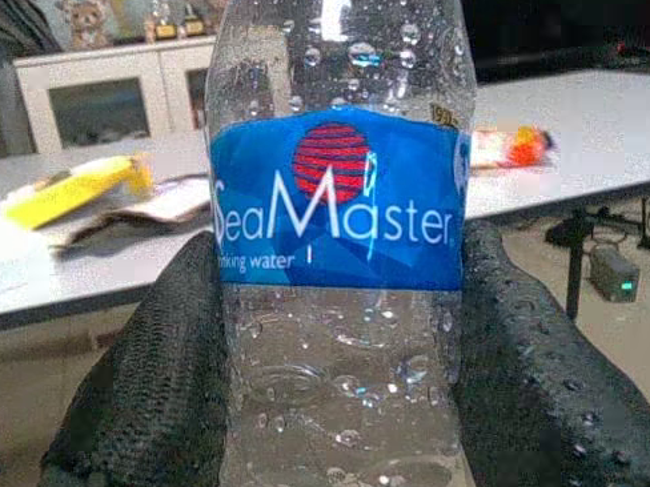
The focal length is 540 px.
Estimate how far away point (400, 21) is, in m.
0.084
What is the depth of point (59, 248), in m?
0.570
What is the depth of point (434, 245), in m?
0.080
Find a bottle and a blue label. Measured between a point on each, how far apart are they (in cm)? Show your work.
Bottle: pixel (341, 80), depth ≈ 8.2 cm
Blue label: pixel (341, 197), depth ≈ 7.7 cm
Difference across the image ≈ 1.8 cm
Depth difference = 8.2 - 7.7 = 0.5 cm
Straight-line distance = √(difference across the image² + depth difference²) = √(1.8² + 0.5²) = 1.9 cm
